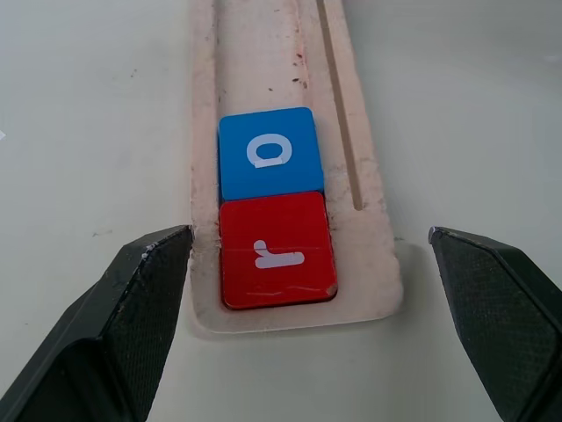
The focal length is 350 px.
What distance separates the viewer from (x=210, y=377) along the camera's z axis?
9.1 cm

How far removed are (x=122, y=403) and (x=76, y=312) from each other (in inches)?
0.74

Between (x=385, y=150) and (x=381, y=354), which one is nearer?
(x=381, y=354)

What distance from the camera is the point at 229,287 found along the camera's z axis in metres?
0.10

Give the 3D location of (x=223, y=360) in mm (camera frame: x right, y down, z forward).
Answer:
(-16, 40, 93)

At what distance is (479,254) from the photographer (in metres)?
0.08

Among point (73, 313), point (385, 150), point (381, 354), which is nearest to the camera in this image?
point (73, 313)

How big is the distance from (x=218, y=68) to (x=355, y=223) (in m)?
0.08

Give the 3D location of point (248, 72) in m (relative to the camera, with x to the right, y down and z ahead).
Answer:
(-0.013, -0.053, 0.131)

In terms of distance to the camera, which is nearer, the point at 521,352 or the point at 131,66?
the point at 521,352

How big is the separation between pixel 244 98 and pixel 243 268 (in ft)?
0.21

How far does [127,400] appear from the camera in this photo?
63 mm

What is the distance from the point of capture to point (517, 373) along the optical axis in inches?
2.60

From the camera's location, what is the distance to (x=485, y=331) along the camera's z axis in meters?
0.08

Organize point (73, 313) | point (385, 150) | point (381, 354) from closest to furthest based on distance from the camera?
point (73, 313), point (381, 354), point (385, 150)

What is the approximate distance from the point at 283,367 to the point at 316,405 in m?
0.01

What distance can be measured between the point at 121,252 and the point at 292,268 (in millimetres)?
44

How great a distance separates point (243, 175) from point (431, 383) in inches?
3.03

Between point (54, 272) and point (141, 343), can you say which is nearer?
point (141, 343)

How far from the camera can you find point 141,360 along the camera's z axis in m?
0.07

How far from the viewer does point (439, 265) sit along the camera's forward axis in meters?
0.10

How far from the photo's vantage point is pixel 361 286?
98mm

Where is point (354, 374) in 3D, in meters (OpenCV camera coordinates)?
(0.019, 0.043, 0.091)
